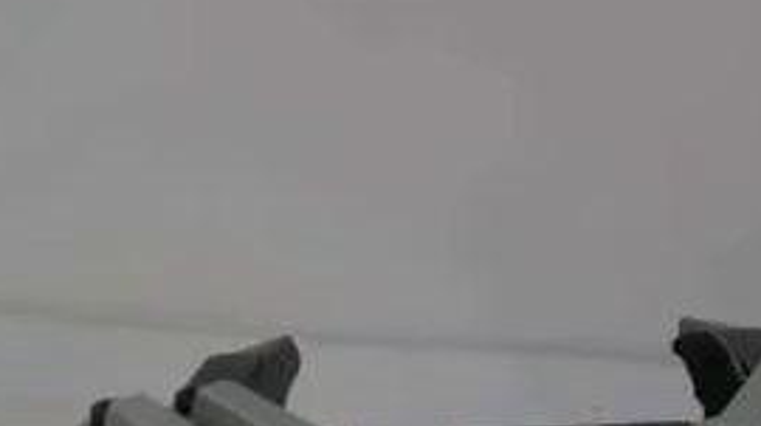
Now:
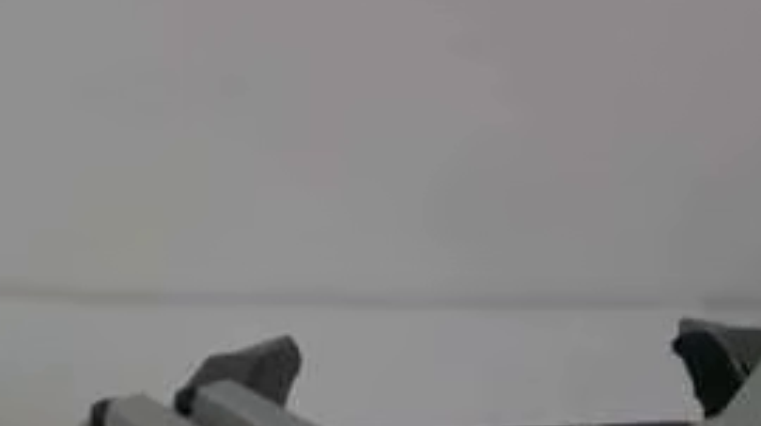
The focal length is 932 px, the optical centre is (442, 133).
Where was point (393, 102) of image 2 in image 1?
[435, 137]
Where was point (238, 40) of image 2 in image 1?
[279, 63]
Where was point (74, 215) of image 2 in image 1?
[99, 233]
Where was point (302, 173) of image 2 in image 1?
[336, 204]
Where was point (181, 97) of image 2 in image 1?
[217, 118]
